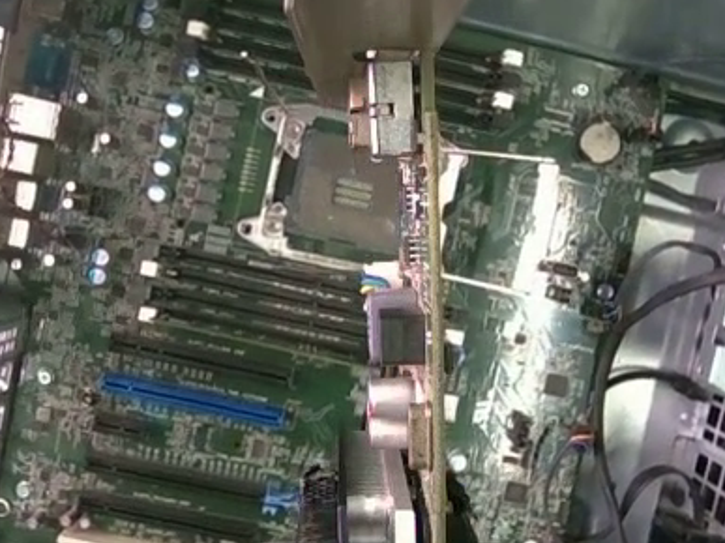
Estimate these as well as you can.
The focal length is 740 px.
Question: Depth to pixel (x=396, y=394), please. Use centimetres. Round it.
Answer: 13

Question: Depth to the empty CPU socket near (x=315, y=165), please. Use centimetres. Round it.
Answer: 36

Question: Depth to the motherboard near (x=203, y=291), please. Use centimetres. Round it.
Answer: 36

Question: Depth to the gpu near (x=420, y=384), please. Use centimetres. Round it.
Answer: 13

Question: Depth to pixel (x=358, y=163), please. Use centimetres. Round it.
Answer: 36

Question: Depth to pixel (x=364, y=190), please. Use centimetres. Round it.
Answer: 36

